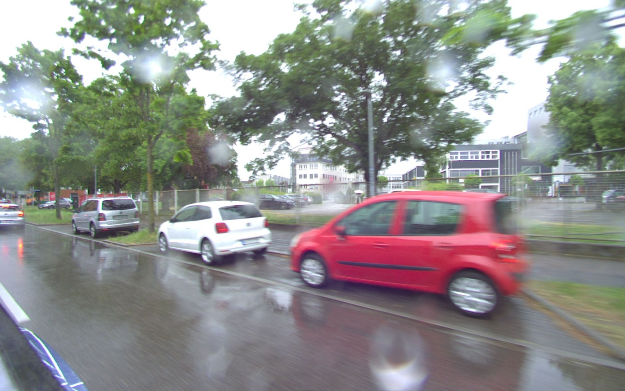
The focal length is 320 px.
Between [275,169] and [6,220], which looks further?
[6,220]

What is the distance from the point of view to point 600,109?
2216cm

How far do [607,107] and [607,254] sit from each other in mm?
21484

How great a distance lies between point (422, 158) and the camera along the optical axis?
52.1 feet

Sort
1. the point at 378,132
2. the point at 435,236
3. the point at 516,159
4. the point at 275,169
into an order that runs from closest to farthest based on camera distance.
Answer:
the point at 435,236, the point at 378,132, the point at 275,169, the point at 516,159

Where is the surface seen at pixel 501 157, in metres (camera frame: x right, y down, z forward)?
(41.04, -7.61, 68.70)

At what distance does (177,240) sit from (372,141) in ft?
24.2

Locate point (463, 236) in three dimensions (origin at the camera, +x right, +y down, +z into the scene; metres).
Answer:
(1.98, 0.52, 4.15)

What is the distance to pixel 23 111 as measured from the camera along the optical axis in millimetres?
19009

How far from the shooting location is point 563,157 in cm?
2423

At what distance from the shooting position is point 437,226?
4382mm

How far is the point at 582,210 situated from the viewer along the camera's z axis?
7.17 meters

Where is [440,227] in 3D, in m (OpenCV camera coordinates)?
(1.79, 0.43, 4.39)

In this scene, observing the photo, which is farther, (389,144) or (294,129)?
(389,144)

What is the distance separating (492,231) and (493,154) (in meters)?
75.4

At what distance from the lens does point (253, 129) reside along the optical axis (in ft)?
39.2

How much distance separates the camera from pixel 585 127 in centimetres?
2224

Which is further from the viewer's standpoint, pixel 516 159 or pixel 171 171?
pixel 516 159

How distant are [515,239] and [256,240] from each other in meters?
5.37

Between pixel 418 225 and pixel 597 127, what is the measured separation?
75.7 feet

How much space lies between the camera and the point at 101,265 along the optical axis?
511 inches

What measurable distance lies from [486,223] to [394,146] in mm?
11028

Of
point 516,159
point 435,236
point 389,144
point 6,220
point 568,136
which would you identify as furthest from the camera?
point 516,159
